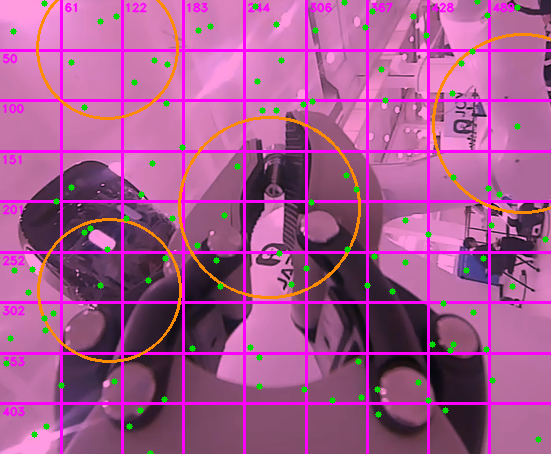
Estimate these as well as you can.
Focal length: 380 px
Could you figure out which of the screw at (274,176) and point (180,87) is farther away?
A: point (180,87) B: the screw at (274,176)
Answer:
A
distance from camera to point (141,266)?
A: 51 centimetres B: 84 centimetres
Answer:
A
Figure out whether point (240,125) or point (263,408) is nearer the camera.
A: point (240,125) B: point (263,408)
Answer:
B
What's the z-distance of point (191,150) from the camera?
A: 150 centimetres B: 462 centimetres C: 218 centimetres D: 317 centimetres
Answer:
B
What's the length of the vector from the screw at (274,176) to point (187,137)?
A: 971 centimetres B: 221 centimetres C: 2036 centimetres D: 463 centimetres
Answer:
D
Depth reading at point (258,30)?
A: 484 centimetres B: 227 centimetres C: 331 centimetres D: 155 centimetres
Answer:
A
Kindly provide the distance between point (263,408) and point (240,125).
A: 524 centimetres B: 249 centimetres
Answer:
A
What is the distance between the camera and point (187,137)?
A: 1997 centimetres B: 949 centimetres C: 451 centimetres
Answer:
C
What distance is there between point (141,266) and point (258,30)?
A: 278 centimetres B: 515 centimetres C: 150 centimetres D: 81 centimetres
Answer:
B
